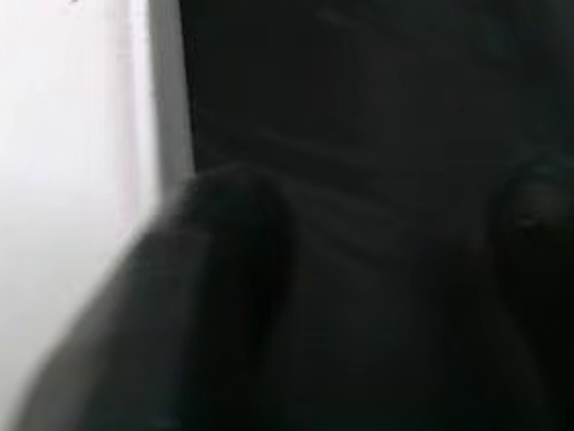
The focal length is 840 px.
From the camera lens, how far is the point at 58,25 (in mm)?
160

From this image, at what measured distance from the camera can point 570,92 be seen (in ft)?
0.452

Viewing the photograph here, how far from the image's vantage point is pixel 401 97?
0.461 feet

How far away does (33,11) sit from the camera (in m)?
0.162

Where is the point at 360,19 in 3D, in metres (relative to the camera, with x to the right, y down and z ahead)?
(0.014, -0.036, 0.151)

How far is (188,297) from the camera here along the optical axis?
6.9 cm

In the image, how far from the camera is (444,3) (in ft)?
0.493

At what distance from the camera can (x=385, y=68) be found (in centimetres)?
14.4

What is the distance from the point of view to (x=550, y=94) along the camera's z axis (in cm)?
13.8

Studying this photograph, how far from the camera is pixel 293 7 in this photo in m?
0.153

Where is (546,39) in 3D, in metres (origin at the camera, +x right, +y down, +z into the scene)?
(0.046, -0.031, 0.144)
